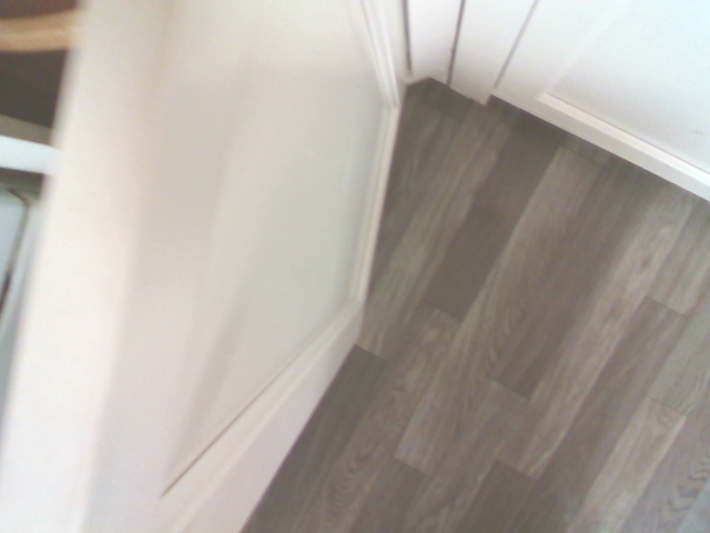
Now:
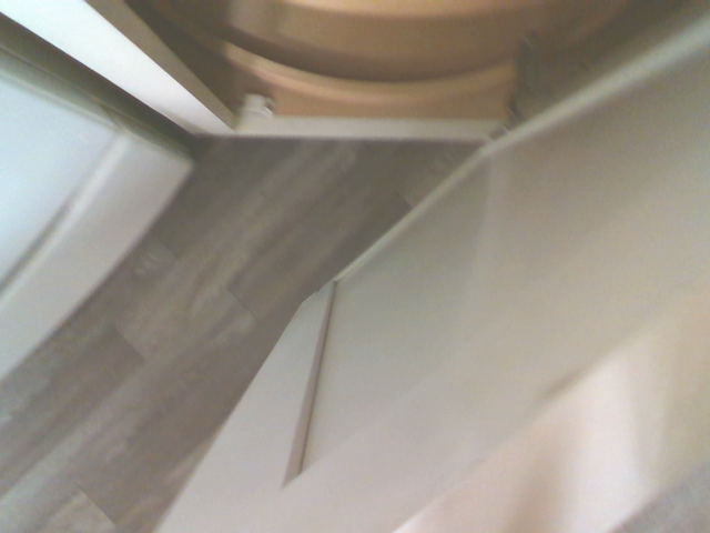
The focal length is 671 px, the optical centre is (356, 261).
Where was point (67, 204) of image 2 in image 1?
[4, 279]
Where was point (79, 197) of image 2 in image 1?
[13, 269]
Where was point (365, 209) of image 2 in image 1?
hidden
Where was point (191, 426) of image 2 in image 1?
hidden
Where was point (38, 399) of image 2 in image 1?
hidden
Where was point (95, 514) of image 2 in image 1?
out of view
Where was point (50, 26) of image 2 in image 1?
out of view
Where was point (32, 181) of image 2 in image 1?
out of view
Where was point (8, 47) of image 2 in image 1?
out of view
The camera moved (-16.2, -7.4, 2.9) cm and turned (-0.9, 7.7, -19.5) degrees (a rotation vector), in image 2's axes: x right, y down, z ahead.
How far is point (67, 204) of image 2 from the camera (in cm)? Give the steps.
Match in image 1: (4, 279)
Lens distortion: small
With the camera's turn undone = (4, 279) rotated by (0.9, -7.7, 19.5) degrees = (-102, 125)
Parallax in x = -102 − 67 = -169 px
Pixels from centre = -102 − 356 = -458 px
Depth = (focal length × move right − pixels from centre × move ahead) / parallax = (671 × (-16.2) − (-458) × 2.9) / (-169) = (-10870.2 − (-1328.2)) / (-169) = -9542 / (-169) = 56.5 cm
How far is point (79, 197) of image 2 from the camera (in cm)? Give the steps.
Match in image 1: (13, 269)
Lens distortion: small
With the camera's turn undone = (13, 269) rotated by (0.9, -7.7, 19.5) degrees = (-88, 118)
Parallax in x = -88 − 79 = -167 px
Pixels from centre = -88 − 356 = -444 px
Depth = (focal length × move right − pixels from centre × move ahead) / parallax = (671 × (-16.2) − (-444) × 2.9) / (-167) = (-10870.2 − (-1287.6)) / (-167) = -9582.6 / (-167) = 57.4 cm
